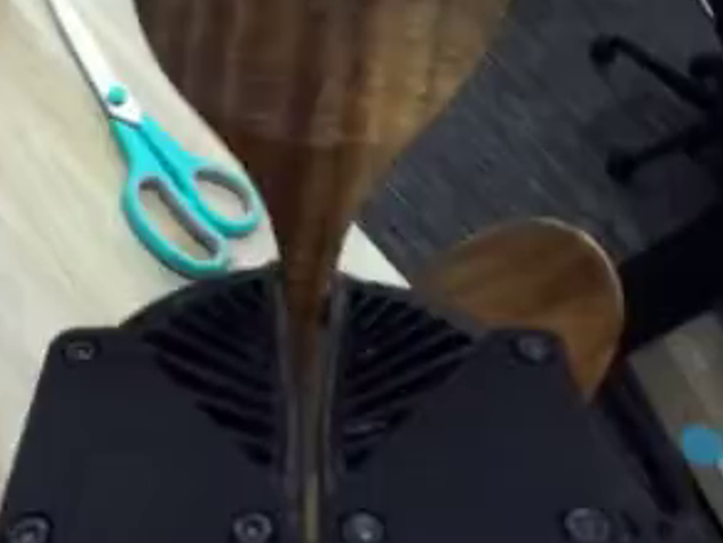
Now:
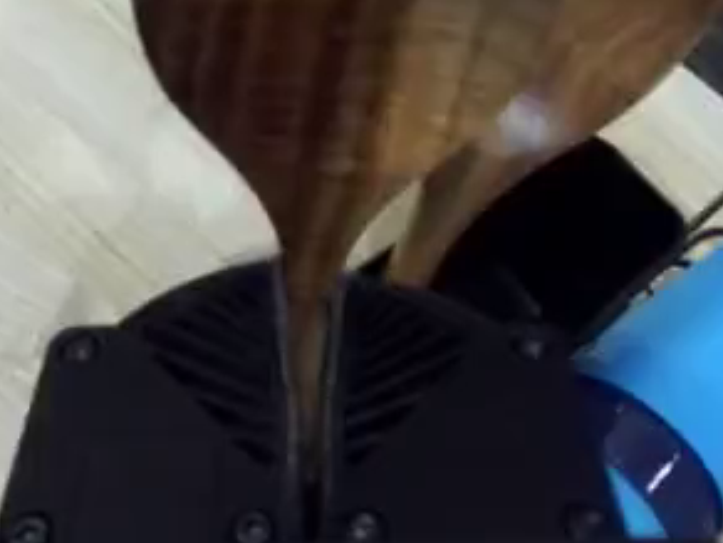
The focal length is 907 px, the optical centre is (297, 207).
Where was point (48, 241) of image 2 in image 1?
out of view
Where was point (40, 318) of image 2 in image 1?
out of view
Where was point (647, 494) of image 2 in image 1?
out of view
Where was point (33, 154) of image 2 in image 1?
out of view
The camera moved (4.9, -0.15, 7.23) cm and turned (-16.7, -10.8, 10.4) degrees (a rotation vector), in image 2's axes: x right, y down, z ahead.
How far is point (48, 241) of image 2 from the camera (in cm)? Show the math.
Same point in image 1: out of view, so can't triangulate
Depth by eye ≈ 35.7 cm
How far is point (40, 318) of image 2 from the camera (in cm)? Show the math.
Same point in image 1: out of view, so can't triangulate
Depth by eye ≈ 34.7 cm
